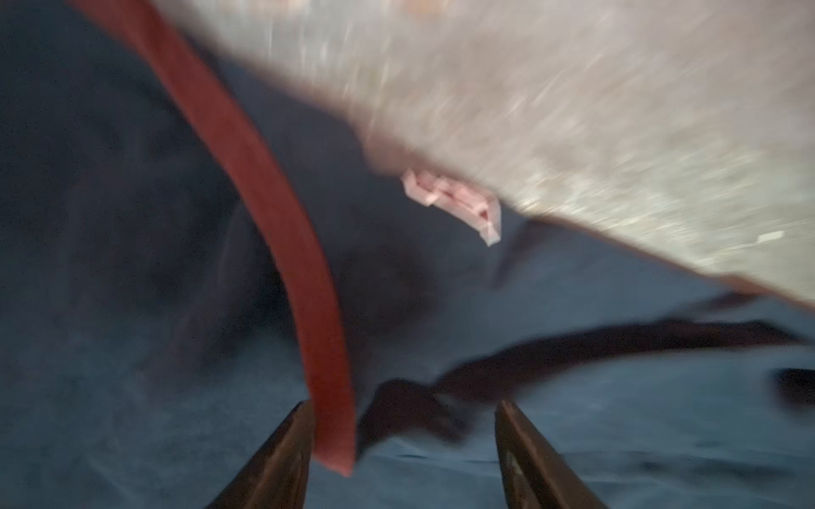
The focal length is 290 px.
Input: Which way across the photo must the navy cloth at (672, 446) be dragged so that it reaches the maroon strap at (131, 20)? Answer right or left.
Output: left
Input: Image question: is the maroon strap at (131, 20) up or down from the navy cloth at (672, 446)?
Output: up
